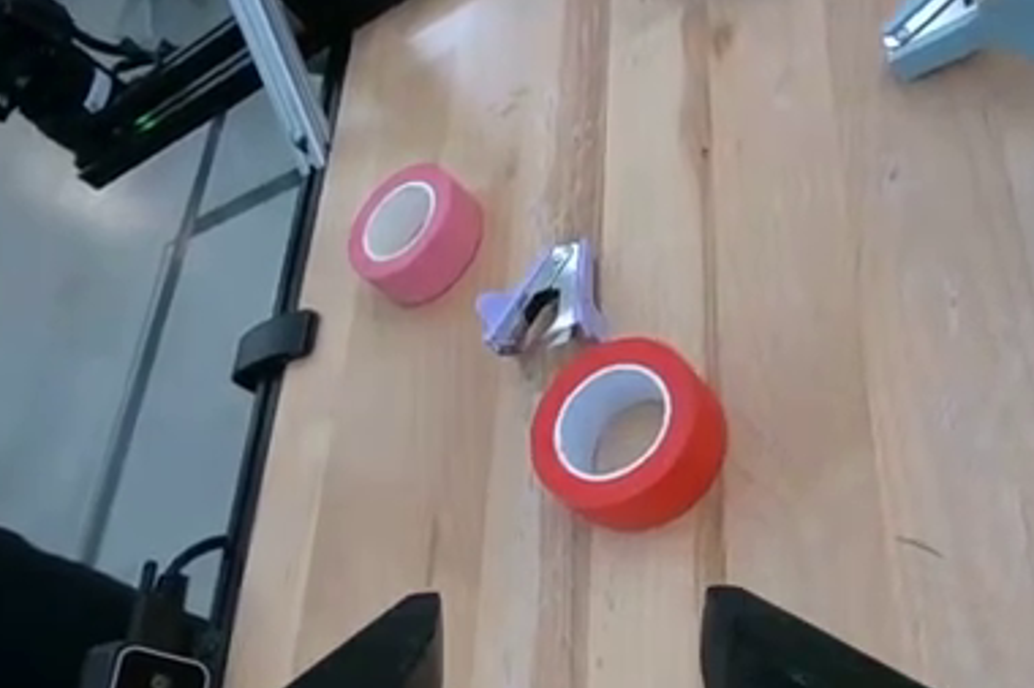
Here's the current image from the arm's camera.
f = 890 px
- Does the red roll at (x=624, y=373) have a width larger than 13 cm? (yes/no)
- No.
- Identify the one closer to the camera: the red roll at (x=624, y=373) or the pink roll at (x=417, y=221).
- The red roll.
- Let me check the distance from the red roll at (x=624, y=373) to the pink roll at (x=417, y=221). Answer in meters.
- Approximately 0.157 m.
